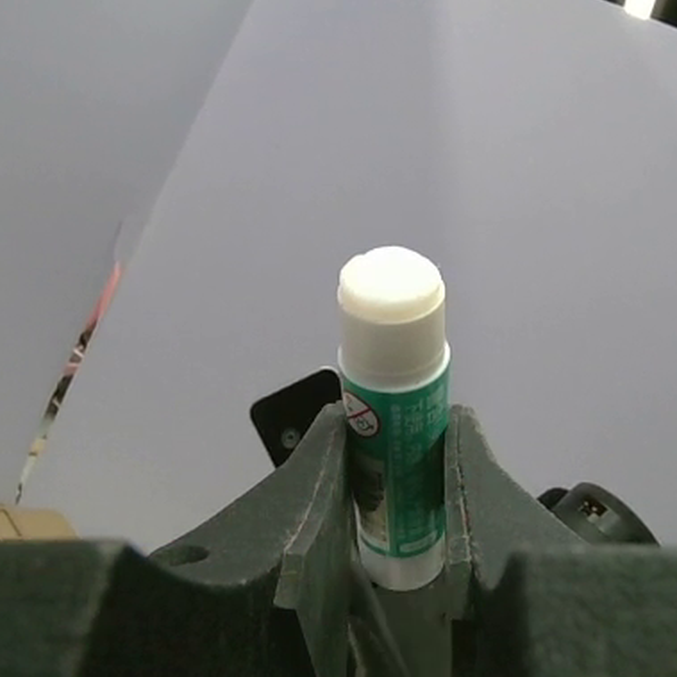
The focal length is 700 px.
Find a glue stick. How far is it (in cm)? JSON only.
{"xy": [390, 381], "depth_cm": 11.9}
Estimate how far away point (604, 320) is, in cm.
81.3
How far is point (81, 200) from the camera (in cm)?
82.0
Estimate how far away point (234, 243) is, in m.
0.907
